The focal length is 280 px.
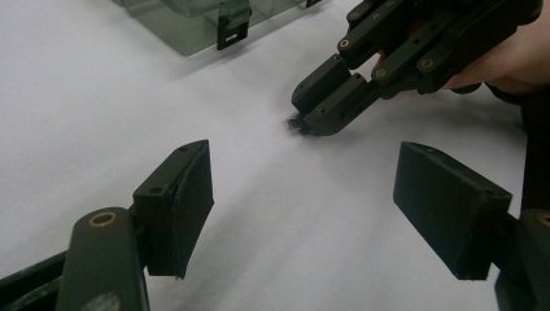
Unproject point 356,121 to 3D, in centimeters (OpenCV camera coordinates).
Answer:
(5.9, -2.4, 20.1)

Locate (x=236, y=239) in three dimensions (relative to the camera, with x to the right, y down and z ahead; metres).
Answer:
(-0.017, 0.040, 0.133)

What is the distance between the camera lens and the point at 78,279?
0.051 m

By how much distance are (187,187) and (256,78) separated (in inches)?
5.32

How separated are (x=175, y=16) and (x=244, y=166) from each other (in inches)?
4.00

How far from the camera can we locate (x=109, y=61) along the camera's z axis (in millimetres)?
172

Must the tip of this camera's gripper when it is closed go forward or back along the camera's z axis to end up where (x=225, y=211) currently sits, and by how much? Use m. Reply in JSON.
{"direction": "forward", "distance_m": 0.027}

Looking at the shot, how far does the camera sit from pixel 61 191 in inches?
4.91

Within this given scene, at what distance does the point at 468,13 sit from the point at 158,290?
188 millimetres

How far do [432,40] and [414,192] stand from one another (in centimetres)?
9.4

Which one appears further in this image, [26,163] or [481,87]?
[481,87]

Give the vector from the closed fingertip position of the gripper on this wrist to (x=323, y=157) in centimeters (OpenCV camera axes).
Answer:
(2.0, -0.5, 6.2)

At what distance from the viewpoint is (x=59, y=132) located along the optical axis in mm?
139

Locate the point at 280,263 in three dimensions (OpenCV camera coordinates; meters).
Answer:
(0.003, 0.052, 0.133)

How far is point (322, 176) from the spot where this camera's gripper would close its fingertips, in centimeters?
5.7

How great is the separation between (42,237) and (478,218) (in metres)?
0.151

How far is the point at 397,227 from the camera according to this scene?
161mm

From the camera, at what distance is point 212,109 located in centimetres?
17.2

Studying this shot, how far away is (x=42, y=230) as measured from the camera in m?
0.115

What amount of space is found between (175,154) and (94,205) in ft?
0.212

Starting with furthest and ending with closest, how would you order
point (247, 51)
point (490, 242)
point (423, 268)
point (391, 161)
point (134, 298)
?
point (247, 51), point (391, 161), point (423, 268), point (490, 242), point (134, 298)

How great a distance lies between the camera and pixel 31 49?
0.531ft

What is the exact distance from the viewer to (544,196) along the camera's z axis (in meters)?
0.214

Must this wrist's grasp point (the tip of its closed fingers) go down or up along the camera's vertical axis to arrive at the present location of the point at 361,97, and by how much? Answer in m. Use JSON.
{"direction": "up", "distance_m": 0.039}

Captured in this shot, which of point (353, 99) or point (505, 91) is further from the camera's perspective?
point (505, 91)

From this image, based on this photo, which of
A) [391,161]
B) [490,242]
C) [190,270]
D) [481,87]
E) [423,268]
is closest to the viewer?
[490,242]

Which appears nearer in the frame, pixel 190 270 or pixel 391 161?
pixel 190 270
